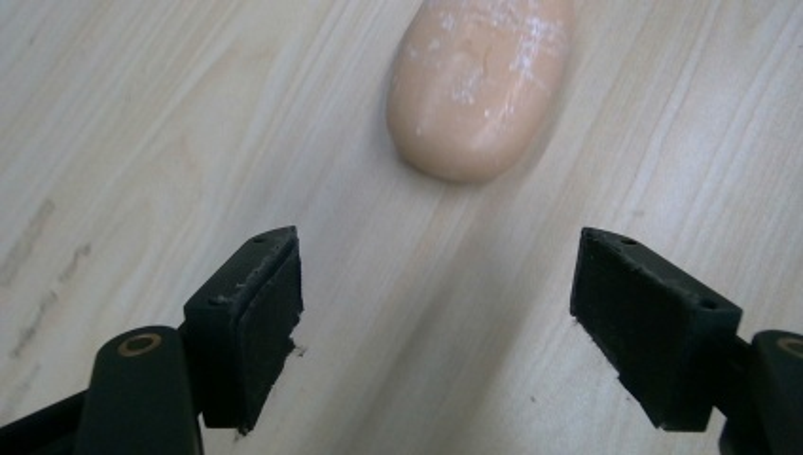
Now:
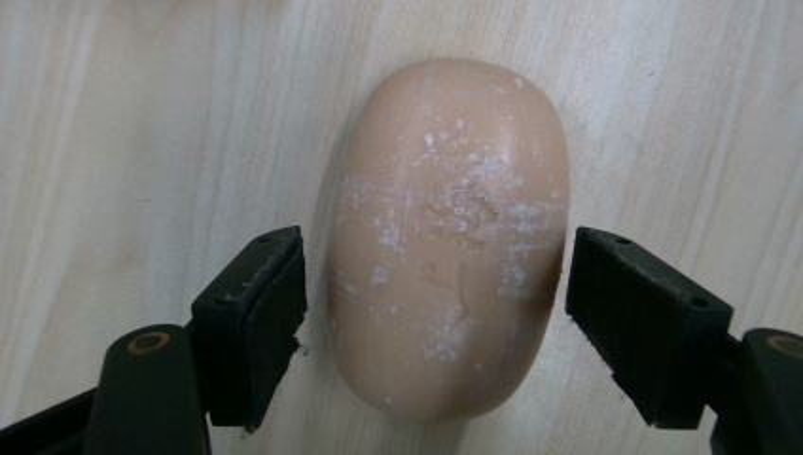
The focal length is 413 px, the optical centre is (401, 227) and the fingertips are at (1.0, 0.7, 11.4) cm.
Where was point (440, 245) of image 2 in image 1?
[476, 31]
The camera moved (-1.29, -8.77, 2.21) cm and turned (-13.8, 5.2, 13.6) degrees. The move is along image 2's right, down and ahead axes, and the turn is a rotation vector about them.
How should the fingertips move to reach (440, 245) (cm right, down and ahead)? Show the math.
Same point in image 1: (476, 31)
Lens distortion: small
Without the rotation = (476, 31) rotated by (13.8, -5.2, -13.6) degrees = (379, -117)
Shift in y = -117 - 245 = -362 px
Pixels from centre = -117 - 227 = -344 px
Depth = (focal length * move down - pixels from centre * move ahead) / shift = (413 * (-8.77) - (-344) * 2.21) / (-362) = (-3622.01 - (-760.24)) / (-362) = -2861.77 / (-362) = 7.9 cm
Right of the camera = (x - centre x) * depth / focal length = (440 - 401) * 7.9 / 413 = 0.7 cm
Down from the camera = (y - centre y) * depth / focal length = (245 - 227) * 7.9 / 413 = 0.3 cm
Offset = (right, down, depth) - fingertips = (0.7, 0.3, 7.9) - (1.0, 0.7, 11.4) = (-0.3, -0.4, -3.5) cm
Between the fingers? maybe
